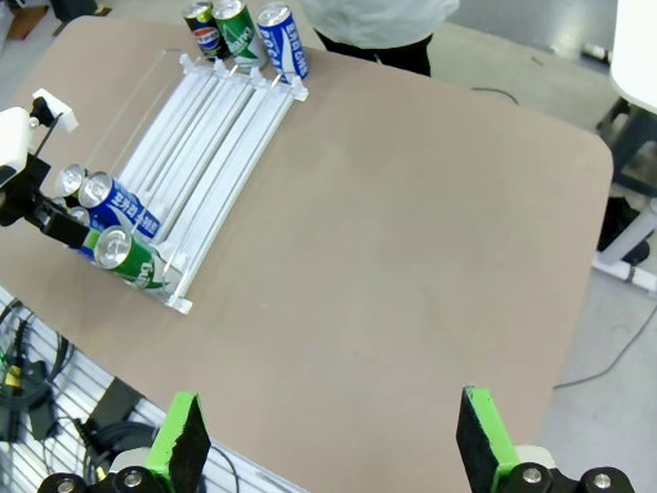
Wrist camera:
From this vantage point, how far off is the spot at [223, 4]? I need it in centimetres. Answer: 63.0 centimetres
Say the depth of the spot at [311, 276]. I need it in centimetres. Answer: 59.7 centimetres
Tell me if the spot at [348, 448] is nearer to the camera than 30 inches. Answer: yep
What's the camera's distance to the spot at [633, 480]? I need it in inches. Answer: 44.4 inches
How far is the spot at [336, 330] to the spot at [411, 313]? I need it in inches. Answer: 3.7 inches
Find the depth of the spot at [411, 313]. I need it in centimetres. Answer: 55.9 centimetres
